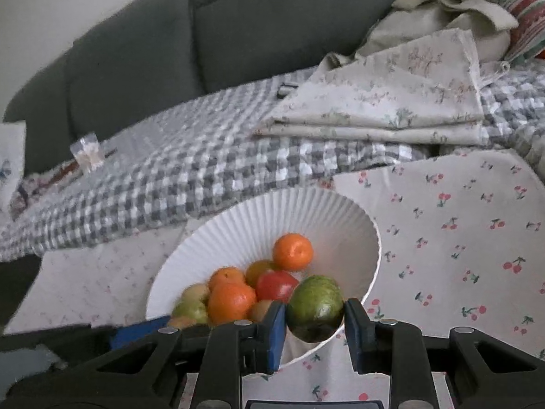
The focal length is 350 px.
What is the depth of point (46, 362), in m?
0.131
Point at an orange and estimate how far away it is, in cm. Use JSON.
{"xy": [292, 250], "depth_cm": 29.5}
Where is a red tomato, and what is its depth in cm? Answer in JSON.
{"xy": [274, 283], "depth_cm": 27.1}
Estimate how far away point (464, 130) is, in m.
0.358
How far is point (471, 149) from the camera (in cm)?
35.7
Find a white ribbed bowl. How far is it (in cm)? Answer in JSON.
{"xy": [341, 233], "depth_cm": 30.4}
